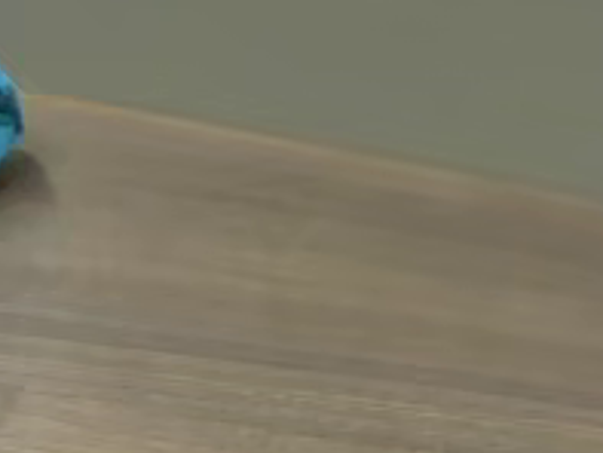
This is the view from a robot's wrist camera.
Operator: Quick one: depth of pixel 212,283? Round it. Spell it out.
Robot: Forty-six centimetres.
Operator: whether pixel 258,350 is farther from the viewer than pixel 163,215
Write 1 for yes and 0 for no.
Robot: 0
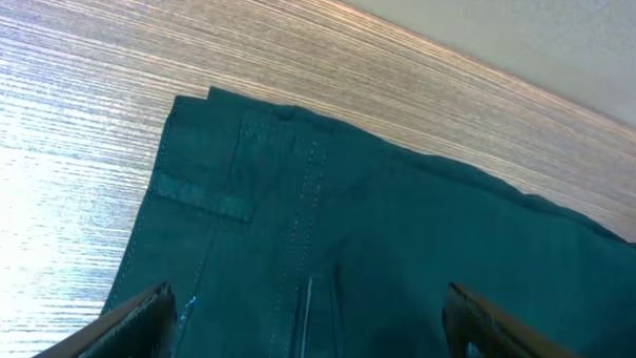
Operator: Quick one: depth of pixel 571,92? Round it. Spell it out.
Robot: Thirty-five centimetres.
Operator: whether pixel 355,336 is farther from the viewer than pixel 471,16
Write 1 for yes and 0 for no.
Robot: 0
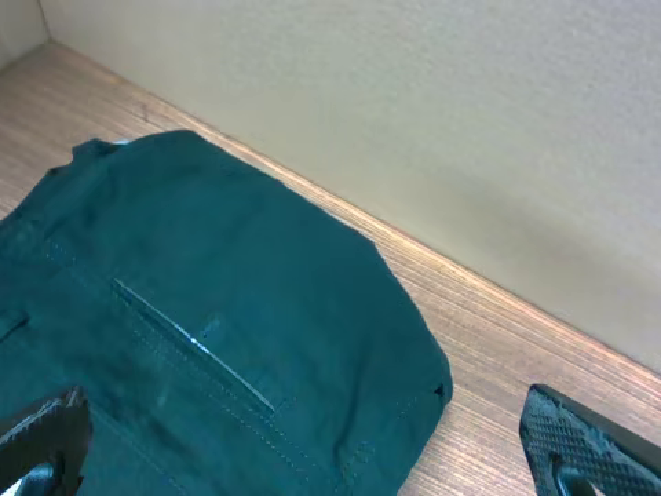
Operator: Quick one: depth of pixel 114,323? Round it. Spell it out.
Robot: Twenty-six centimetres.
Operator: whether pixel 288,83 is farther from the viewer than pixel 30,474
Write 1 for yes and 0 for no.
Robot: 1
